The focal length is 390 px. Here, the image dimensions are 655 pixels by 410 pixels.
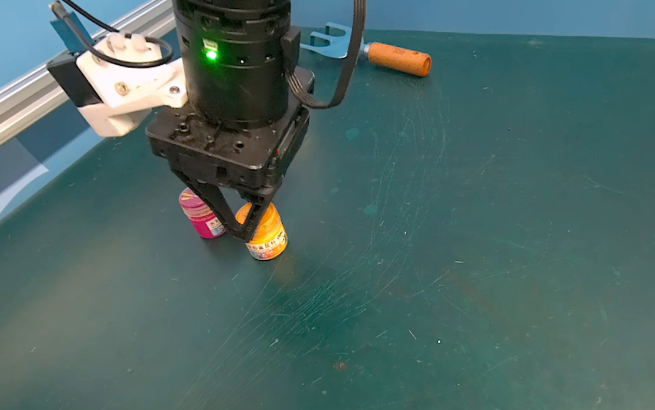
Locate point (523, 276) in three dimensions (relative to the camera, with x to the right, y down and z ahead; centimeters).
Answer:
(13.6, 4.6, 25.6)

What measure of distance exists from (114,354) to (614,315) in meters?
0.335

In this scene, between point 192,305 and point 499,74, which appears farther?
point 499,74

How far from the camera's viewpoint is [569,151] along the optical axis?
0.334 metres

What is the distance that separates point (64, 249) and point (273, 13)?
0.996 feet

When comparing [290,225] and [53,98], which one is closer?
[290,225]

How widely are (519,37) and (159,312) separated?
483 millimetres

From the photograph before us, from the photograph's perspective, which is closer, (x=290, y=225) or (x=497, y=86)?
(x=290, y=225)

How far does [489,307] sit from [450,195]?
0.347 ft

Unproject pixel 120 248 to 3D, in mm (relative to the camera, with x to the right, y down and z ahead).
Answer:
(-179, 39, 366)

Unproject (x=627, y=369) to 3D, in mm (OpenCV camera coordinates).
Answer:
(171, 87, 198)

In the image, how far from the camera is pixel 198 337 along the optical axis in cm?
27.8

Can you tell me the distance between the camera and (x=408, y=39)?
0.547m

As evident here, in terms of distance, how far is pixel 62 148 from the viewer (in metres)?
0.489

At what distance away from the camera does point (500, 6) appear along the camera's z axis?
0.510 meters

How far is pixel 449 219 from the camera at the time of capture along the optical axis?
0.307m

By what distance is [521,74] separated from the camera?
17.03 inches

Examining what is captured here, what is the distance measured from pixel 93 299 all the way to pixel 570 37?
55.0 cm

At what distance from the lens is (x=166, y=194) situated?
410mm

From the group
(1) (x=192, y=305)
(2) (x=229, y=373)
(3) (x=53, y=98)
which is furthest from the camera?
(3) (x=53, y=98)

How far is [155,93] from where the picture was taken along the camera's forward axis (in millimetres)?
251

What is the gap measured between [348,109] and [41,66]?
318mm

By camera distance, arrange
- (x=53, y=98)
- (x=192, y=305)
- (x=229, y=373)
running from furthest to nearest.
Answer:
(x=53, y=98), (x=192, y=305), (x=229, y=373)
